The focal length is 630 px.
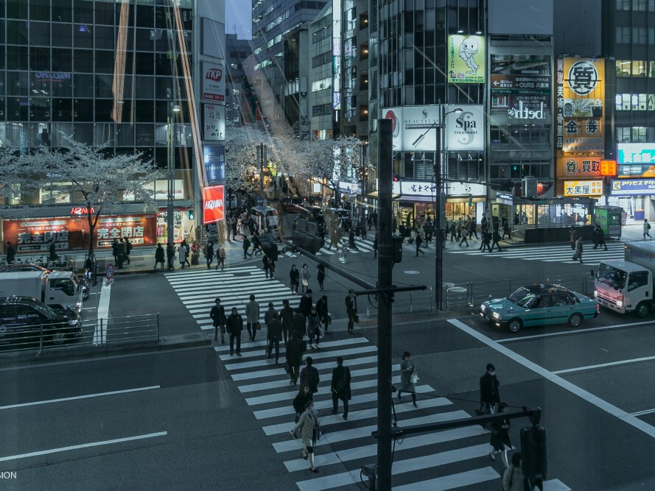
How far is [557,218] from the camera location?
46361 millimetres

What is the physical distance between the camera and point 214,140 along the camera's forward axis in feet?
137

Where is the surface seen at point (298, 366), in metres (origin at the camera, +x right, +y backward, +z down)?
(-0.72, -15.90, 3.05)

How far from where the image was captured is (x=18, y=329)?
18.9 meters

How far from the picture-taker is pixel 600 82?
5481cm

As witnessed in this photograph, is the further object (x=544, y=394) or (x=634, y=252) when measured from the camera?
(x=634, y=252)

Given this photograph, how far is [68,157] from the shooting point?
38.5m

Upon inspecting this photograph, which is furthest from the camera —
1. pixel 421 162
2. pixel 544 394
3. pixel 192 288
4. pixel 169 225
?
pixel 421 162

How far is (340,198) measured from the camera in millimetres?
67288

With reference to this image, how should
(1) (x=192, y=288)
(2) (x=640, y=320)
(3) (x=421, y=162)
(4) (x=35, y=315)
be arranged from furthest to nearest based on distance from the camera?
(3) (x=421, y=162)
(1) (x=192, y=288)
(2) (x=640, y=320)
(4) (x=35, y=315)

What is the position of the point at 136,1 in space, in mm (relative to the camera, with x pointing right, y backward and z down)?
(-12441, -41112, -15943)

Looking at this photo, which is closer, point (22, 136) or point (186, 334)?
point (186, 334)

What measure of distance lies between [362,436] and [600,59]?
51689 millimetres

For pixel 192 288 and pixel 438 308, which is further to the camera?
pixel 192 288

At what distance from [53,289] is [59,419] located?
34.3 ft

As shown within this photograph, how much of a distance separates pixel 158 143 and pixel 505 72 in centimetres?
2964

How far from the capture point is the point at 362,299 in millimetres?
26064

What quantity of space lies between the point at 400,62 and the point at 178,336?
4115 centimetres

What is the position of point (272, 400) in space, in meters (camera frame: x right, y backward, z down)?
(-1.31, -15.00, 3.67)

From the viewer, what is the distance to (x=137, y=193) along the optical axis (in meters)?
39.5

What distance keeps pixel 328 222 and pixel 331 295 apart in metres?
19.2

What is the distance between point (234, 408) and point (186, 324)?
8644 mm

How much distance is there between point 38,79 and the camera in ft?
129
